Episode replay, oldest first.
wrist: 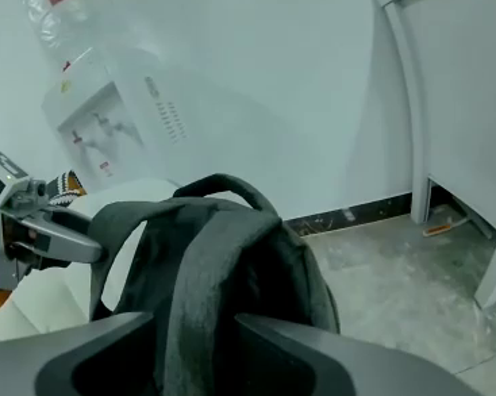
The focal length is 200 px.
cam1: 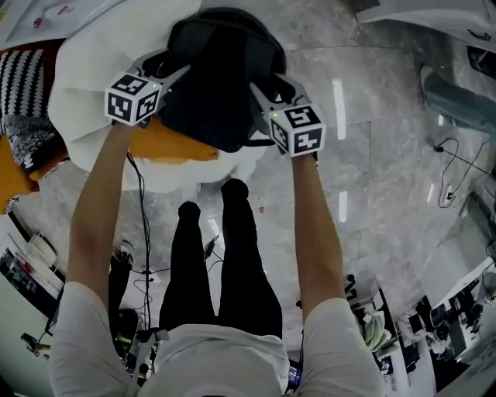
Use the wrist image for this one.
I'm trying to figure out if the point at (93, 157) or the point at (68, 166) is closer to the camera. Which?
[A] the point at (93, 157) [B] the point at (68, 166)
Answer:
A
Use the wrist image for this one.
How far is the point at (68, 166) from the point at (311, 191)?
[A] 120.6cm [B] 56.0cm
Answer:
A
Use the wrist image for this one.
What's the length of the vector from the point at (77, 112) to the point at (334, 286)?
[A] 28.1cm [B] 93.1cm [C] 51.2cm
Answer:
B
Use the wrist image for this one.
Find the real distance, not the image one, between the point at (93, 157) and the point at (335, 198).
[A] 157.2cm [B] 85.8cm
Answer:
B
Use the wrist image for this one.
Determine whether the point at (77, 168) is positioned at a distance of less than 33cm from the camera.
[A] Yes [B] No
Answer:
B
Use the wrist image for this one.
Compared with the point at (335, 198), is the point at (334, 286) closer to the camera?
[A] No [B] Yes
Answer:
B
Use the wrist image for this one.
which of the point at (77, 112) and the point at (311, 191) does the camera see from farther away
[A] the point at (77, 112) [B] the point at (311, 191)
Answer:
B
